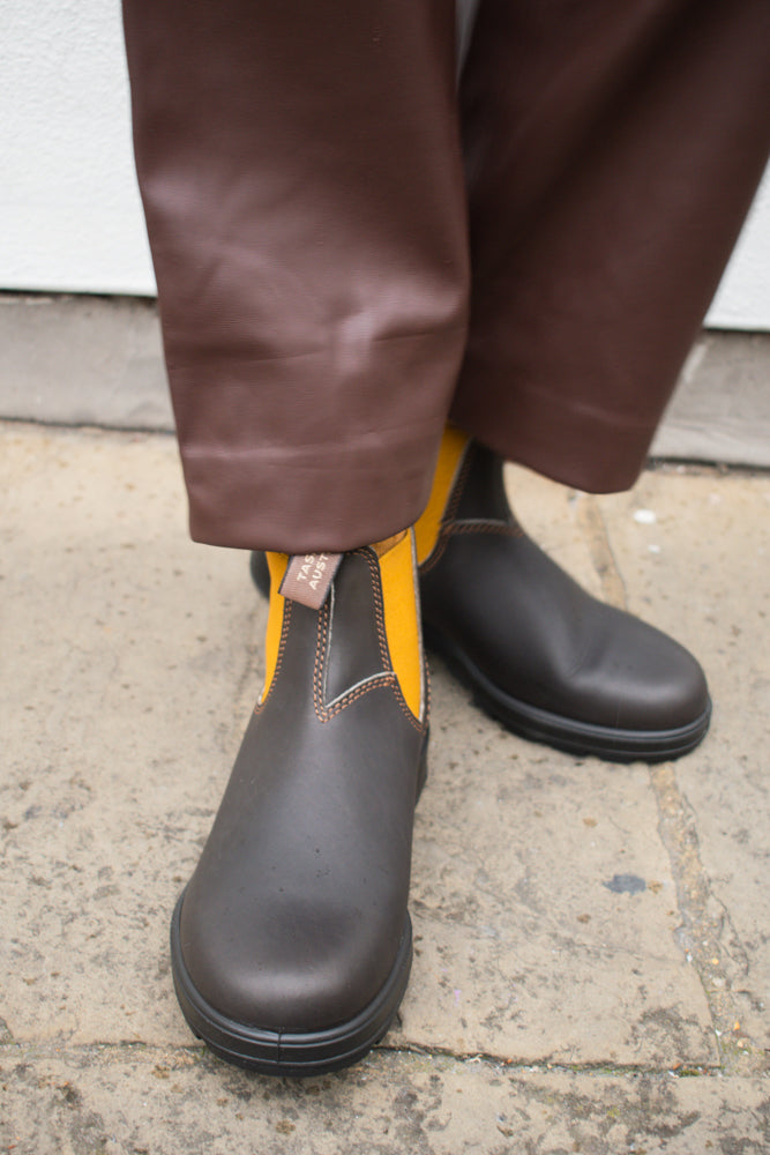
The camera sees the boot outsole at (561, 724) at a depth of 63.5 centimetres.
